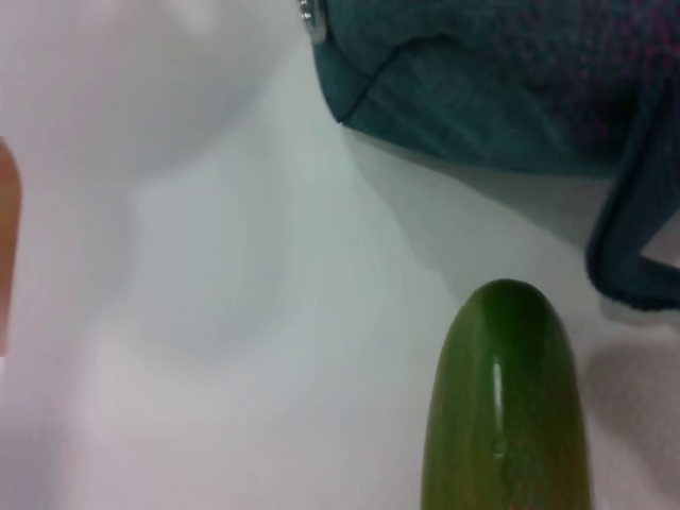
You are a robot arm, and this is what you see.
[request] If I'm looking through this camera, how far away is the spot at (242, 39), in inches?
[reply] 11.0 in
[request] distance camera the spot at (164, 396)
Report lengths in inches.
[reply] 9.5 in
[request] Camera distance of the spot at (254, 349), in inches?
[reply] 9.2 in
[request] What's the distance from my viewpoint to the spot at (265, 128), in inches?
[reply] 10.2 in
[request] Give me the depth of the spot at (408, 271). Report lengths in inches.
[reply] 8.6 in
